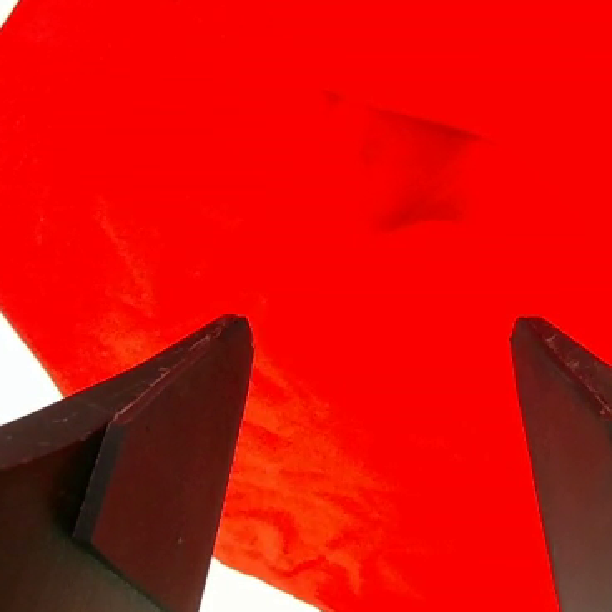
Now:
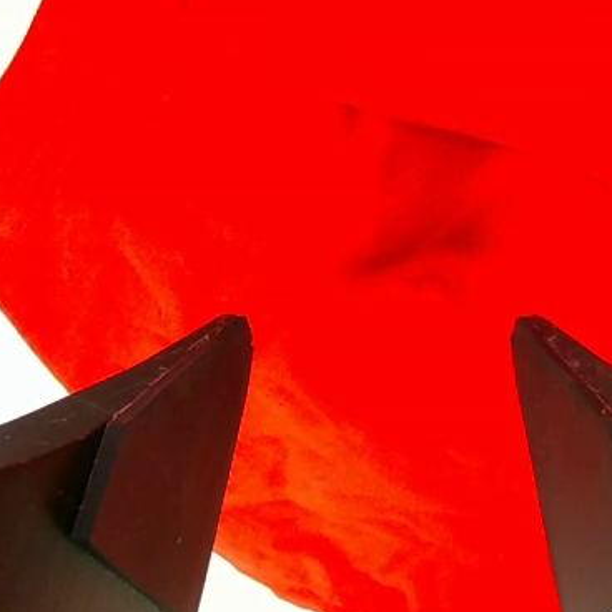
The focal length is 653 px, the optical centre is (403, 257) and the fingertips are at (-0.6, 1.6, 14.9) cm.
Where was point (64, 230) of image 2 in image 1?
[40, 198]
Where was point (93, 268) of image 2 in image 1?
[68, 236]
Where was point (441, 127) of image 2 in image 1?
[418, 117]
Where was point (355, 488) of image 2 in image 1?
[311, 465]
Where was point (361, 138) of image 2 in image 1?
[343, 126]
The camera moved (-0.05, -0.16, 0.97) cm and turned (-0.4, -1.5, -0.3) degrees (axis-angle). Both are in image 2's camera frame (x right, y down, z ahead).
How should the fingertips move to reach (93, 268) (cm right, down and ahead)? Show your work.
Match in image 1: (68, 236)
Lens distortion: too large to triangulate
Depth by eye ~ 18.6 cm
Right of the camera = (x - centre x) * depth / focal length = (93 - 403) * 18.6 / 653 = -8.8 cm
Down from the camera = (y - centre y) * depth / focal length = (268 - 257) * 18.6 / 653 = 0.3 cm
From the fingertips = (right, down, depth) - fingertips = (-8.8, 0.3, 18.6) - (-0.6, 1.6, 14.9) = (-8.2, -1.3, 3.7) cm
Would the fingertips close on that exact spot? no
